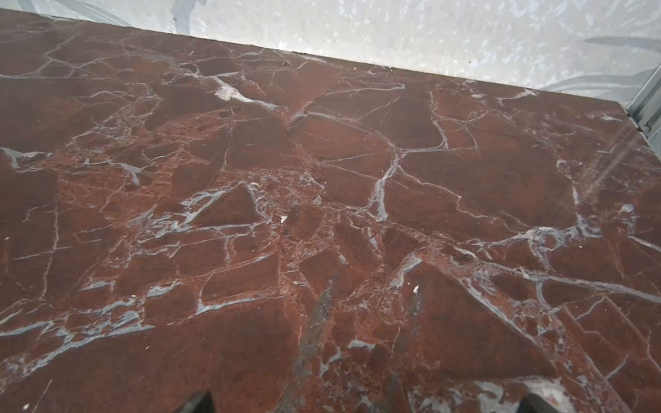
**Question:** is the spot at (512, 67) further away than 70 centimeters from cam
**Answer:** no

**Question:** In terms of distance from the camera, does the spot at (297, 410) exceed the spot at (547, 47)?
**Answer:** no

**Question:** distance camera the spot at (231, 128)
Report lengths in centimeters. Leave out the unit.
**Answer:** 28.9

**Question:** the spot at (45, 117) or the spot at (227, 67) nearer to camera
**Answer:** spot at (45, 117)

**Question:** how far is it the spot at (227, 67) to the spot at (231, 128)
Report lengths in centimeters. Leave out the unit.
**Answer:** 10.4

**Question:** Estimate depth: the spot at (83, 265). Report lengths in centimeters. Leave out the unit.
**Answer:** 19.8

